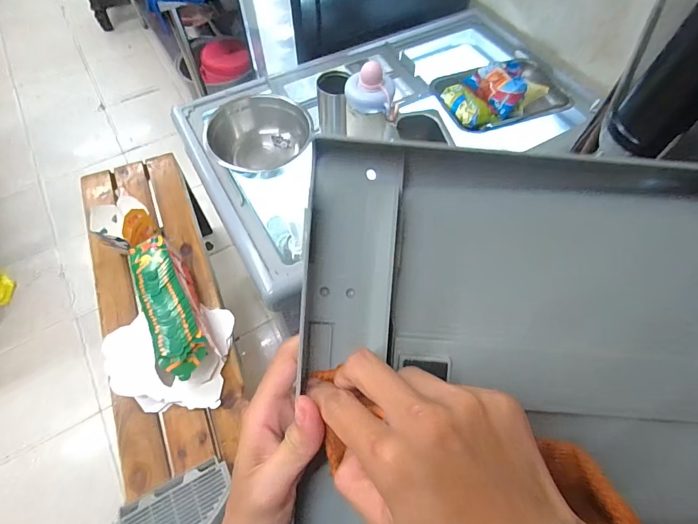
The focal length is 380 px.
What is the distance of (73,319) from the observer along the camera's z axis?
1441 mm

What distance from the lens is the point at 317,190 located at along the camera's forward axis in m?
0.221

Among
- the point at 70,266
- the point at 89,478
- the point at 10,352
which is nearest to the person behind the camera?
the point at 89,478

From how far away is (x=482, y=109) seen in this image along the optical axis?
85.3cm

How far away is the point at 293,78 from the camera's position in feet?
3.098

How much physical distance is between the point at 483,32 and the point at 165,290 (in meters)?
1.059

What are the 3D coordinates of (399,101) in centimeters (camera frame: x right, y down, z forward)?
(12.0, -38.3, 91.8)

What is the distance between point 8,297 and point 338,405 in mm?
1838

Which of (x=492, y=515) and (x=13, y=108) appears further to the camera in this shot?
(x=13, y=108)

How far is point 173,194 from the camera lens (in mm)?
1217

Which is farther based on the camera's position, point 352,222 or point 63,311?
point 63,311

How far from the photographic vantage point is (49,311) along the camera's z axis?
147.2cm

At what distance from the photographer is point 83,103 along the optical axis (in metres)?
2.023

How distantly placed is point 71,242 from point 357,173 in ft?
6.025

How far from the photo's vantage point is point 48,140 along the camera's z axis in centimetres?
186.7

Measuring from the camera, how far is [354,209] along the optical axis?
0.223 meters

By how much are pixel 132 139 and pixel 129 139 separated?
1.5 cm

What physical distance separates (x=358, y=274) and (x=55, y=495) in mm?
1505

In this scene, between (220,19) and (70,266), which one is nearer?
(70,266)

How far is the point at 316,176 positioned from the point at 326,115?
540mm

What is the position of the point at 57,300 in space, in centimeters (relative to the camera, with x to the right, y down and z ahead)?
(-112.5, 14.7, 148.7)

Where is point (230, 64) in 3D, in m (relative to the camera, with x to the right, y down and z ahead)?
(-0.510, -0.848, 1.653)

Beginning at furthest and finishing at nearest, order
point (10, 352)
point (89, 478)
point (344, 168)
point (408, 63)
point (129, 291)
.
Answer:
point (10, 352) > point (89, 478) > point (129, 291) > point (408, 63) > point (344, 168)
